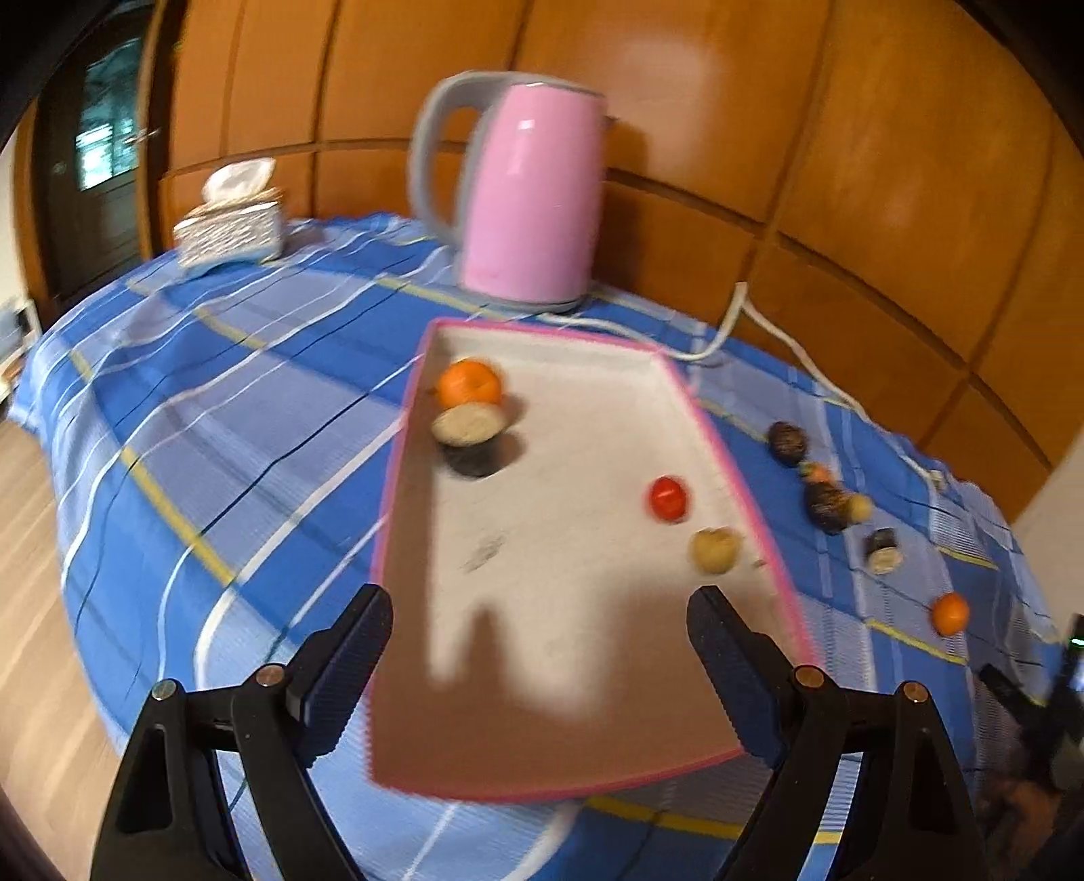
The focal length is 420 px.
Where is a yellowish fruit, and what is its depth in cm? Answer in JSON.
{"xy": [713, 549], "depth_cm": 19.9}
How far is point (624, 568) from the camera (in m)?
0.205
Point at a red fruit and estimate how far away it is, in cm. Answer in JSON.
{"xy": [669, 498], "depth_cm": 22.0}
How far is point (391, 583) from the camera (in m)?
0.161
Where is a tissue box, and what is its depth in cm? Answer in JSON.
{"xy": [230, 228], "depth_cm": 38.6}
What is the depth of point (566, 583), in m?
0.194
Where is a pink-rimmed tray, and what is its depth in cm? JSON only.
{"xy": [704, 424], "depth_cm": 26.7}
